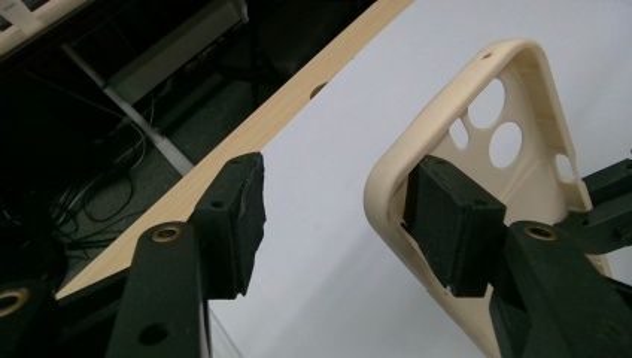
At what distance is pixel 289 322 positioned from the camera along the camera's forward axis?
0.907 ft

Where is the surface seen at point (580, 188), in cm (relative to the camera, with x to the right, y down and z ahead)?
(11.6, 0.4, 14.0)

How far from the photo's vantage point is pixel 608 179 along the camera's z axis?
0.15 metres

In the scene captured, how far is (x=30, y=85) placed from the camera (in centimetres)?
128.8

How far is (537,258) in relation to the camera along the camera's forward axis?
0.06m

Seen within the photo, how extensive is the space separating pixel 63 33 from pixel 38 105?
68.6cm

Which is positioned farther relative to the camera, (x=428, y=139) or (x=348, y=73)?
(x=348, y=73)

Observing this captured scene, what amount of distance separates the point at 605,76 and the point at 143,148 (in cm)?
178.3

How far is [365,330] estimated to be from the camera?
255mm

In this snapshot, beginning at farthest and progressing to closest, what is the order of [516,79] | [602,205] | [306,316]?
[306,316], [602,205], [516,79]

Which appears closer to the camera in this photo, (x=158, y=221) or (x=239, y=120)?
(x=158, y=221)

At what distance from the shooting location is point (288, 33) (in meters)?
1.03

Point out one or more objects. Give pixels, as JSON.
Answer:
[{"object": "case", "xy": [447, 105]}]

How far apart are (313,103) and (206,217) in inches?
14.95

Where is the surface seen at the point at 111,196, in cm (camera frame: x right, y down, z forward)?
(-96.7, 8.1, 152.0)

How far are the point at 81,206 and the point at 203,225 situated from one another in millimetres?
1842

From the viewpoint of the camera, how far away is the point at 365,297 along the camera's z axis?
269mm

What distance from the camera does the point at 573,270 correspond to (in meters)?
0.06
